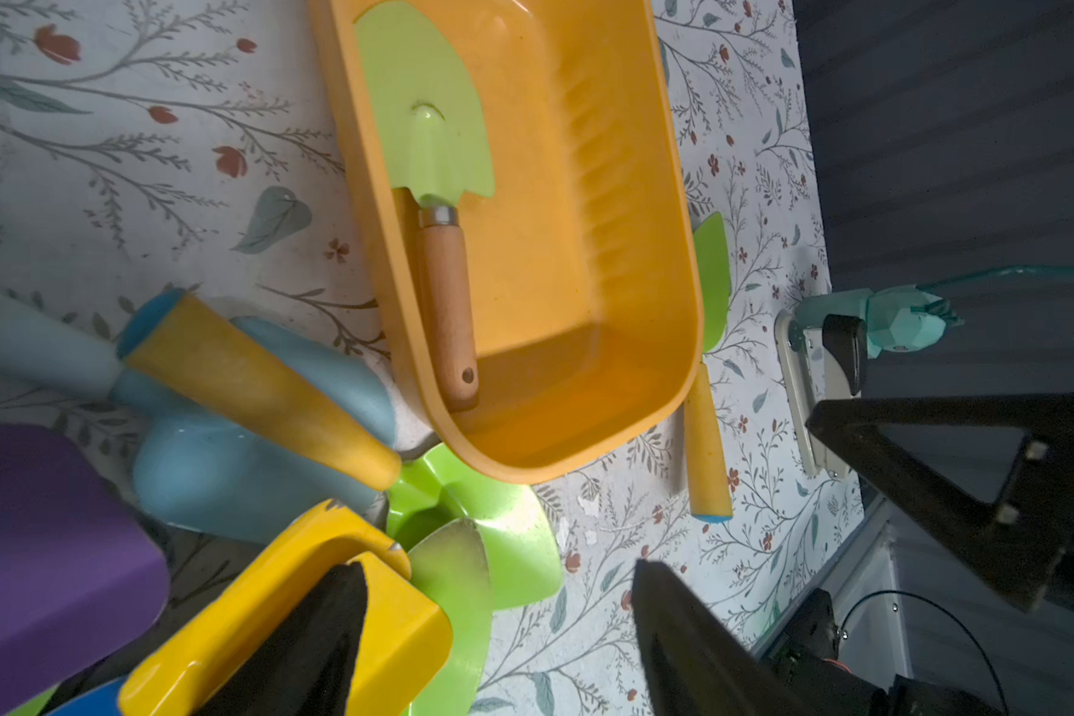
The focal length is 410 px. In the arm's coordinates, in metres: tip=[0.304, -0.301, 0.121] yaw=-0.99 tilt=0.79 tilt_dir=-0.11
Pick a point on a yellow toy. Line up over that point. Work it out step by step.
Yellow toy: at (399, 635)
Where the gripper would land: (369, 497)
Gap right in the picture ~ 0.009 m
Gap up in the picture ~ -0.050 m
Picture right, in the arm's axes = (cos(yaw), sin(yaw)) = (cos(-0.99), sin(-0.99)) = (0.549, -0.836)
Picture up, in the arm's axes = (-sin(yaw), cos(yaw)) = (0.836, 0.549)
Move = gap right * picture right + gap up * picture up = 0.009 * (0.549, -0.836) + (-0.050) * (0.836, 0.549) = (-0.037, -0.035) m
Target = tip + move = (0.304, -0.301) + (-0.037, -0.035) = (0.267, -0.336) m
Distance to move = sqrt((-0.037)**2 + (-0.035)**2) = 0.051 m
Lined up before the move (within 0.02 m)? 0.051 >= 0.02, so no
